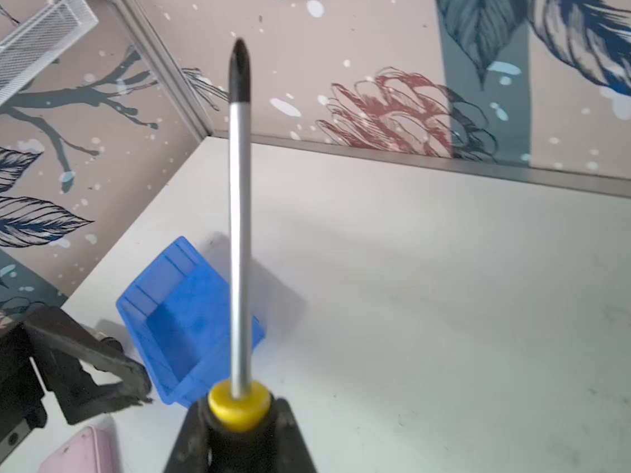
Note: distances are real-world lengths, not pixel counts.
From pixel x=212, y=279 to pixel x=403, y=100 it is 14.1 in.
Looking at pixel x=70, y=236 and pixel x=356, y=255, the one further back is pixel x=70, y=236.
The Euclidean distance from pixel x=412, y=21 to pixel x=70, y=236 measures 27.3 in.
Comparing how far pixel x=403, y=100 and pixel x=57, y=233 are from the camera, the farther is pixel x=57, y=233.
